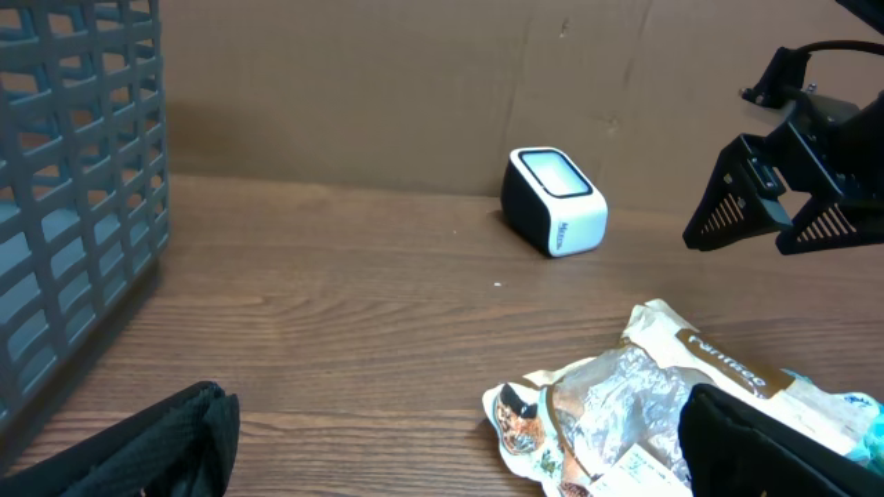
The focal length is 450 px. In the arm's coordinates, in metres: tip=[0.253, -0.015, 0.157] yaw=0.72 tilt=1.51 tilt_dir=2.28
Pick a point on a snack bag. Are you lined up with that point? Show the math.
Snack bag: at (608, 416)
Going straight down, the gripper lands: below the image
Error right in the image ≈ 0.122 m
Error up in the image ≈ 0.123 m
Image right, in the arm's axes = (cos(yaw), sin(yaw)) = (cos(0.72), sin(0.72)) = (0.752, 0.659)
Image up, in the arm's axes = (-sin(yaw), cos(yaw)) = (-0.659, 0.752)
Move = error right × image right + error up × image up = 0.122 × (0.752, 0.659) + 0.123 × (-0.659, 0.752) = (0.011, 0.173) m
New position = tip + move = (0.253, -0.015) + (0.011, 0.173) = (0.264, 0.158) m
Distance to move = √(0.011² + 0.173²) = 0.173 m
Lined up (within 0.02 m)? 0.173 ≥ 0.02, so no
